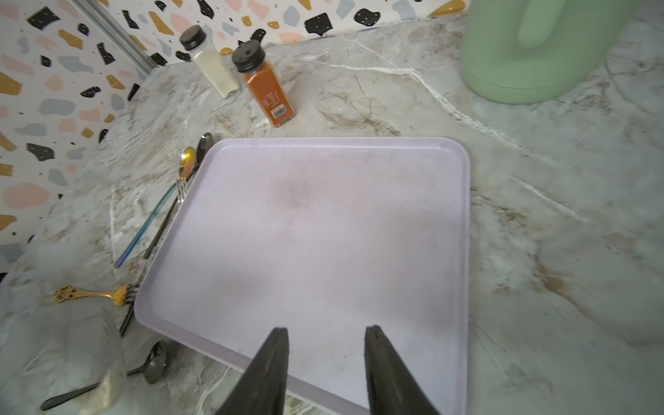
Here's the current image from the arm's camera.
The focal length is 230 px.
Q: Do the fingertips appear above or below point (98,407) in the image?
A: Above
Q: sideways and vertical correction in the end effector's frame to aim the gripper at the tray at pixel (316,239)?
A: Left by 14 mm and down by 66 mm
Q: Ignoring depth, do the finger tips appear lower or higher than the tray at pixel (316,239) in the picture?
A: Lower
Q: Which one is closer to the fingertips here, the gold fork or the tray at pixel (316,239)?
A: The tray
